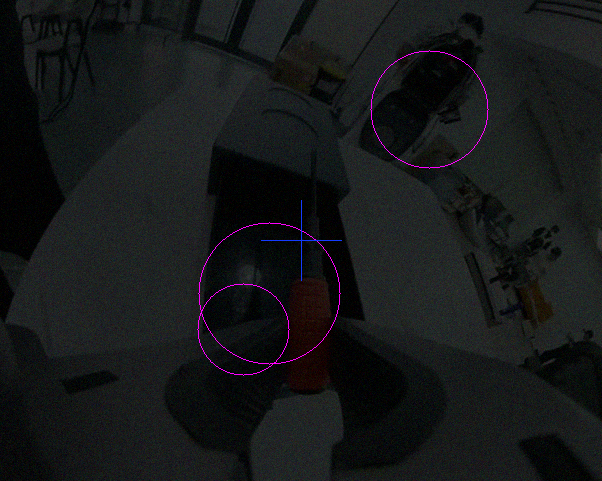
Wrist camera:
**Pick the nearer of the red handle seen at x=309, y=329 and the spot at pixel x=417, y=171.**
red handle seen at x=309, y=329

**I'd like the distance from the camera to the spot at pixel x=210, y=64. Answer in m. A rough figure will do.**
2.0

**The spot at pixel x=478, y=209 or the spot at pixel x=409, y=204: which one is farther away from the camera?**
spot at pixel x=478, y=209

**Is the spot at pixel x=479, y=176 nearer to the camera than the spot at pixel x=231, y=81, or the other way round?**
spot at pixel x=231, y=81

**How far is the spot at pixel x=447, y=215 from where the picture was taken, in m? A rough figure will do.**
3.6

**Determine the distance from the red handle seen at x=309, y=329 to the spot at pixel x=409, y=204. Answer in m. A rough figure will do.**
0.5

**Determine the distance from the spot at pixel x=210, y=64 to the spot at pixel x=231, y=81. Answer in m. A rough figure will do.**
0.5

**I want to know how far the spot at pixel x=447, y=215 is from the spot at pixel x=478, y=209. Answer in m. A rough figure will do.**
1.0

